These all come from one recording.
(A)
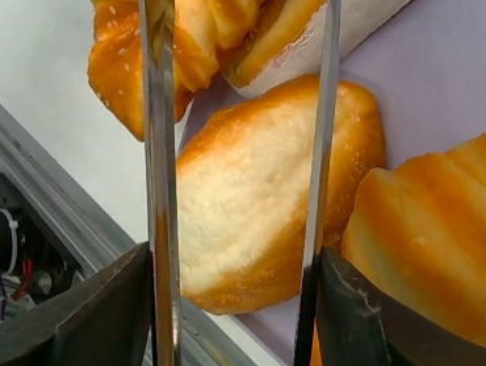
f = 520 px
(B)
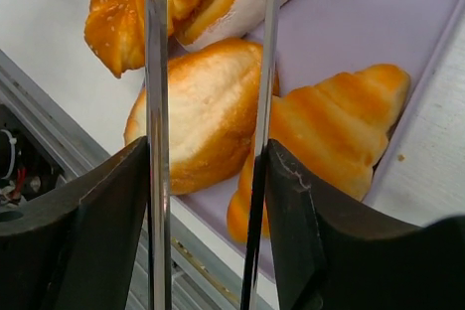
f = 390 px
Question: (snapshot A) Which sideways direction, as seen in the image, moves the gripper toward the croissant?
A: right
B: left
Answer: A

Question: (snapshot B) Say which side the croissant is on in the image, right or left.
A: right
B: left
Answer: A

